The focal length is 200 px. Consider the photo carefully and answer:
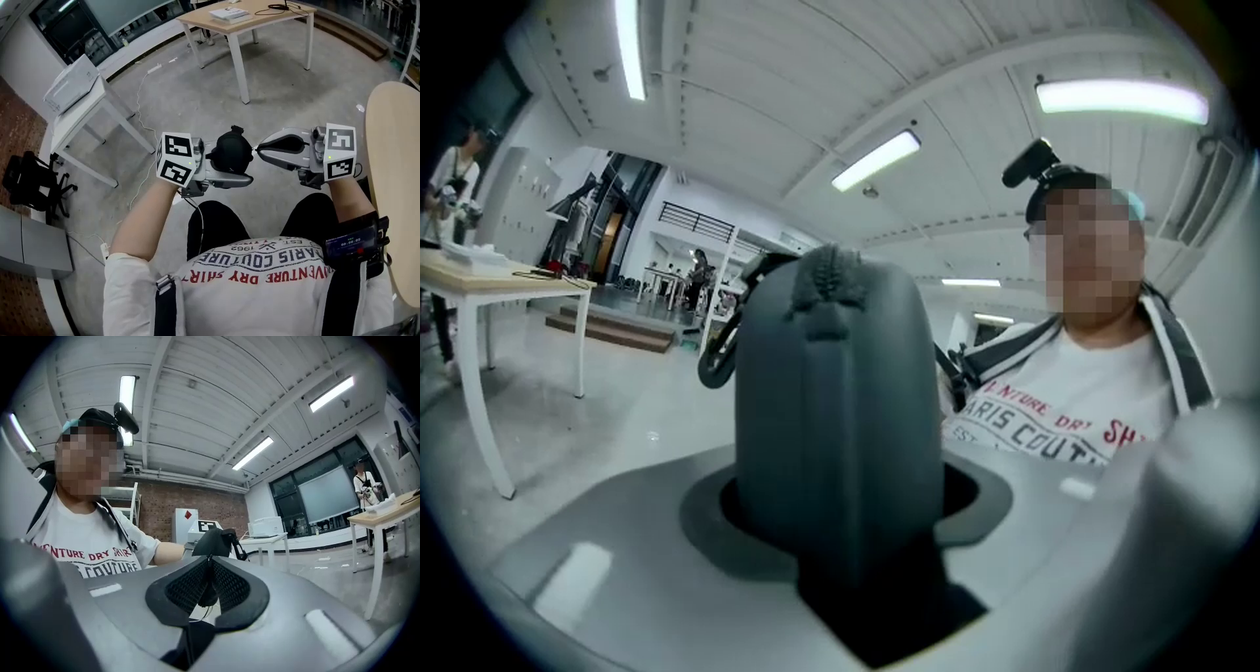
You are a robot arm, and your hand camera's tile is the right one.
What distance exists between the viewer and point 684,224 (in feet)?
9.841

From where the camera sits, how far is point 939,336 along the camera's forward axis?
4.272 metres
